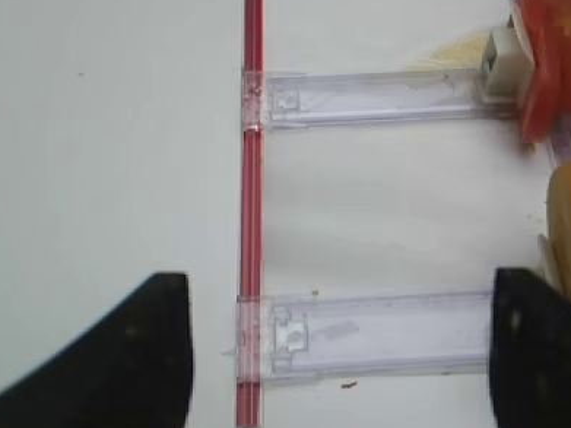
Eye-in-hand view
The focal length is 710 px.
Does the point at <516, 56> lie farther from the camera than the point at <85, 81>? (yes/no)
no
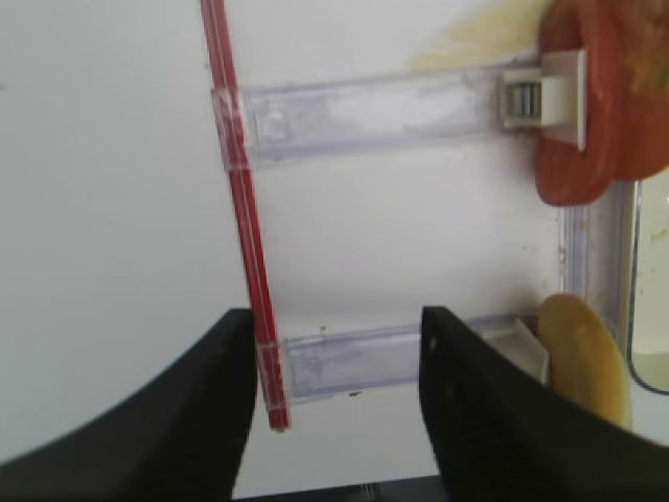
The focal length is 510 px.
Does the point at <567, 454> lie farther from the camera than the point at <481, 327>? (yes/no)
no
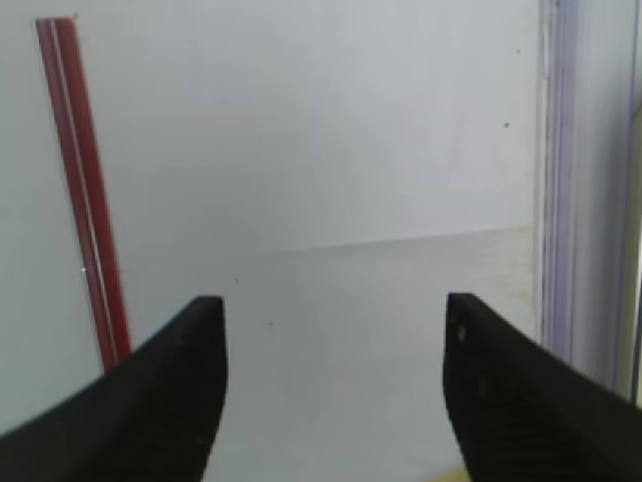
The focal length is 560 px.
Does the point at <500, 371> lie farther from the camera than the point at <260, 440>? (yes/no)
no
